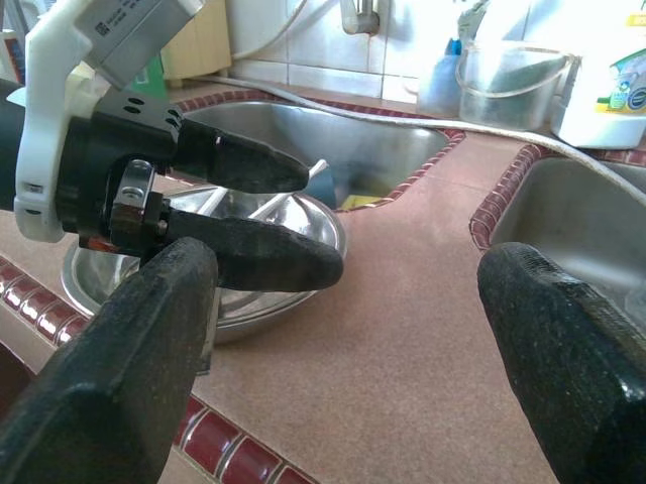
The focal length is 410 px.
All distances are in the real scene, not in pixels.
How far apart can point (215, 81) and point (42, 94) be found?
0.658 m

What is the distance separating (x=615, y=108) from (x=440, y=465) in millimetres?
420

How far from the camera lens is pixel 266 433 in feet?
0.483

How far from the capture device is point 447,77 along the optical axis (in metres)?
0.509

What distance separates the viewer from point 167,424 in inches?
2.66

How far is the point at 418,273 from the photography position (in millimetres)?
232

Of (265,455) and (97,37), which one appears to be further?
(265,455)

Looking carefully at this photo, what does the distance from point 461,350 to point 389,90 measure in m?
0.521

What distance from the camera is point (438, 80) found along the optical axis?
51.6 centimetres

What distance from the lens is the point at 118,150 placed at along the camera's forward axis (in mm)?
136

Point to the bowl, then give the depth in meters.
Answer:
[319,223], 0.227 meters

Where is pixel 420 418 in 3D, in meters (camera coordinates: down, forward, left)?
(0.068, 0.152, -0.037)

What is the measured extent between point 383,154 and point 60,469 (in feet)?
1.819

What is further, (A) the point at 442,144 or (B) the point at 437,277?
(A) the point at 442,144

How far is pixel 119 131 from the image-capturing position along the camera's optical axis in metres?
0.135

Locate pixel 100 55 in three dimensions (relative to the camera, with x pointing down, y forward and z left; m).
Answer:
(-0.055, 0.123, 0.067)

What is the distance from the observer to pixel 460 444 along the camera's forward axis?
0.144 metres

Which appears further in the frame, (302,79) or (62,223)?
(302,79)
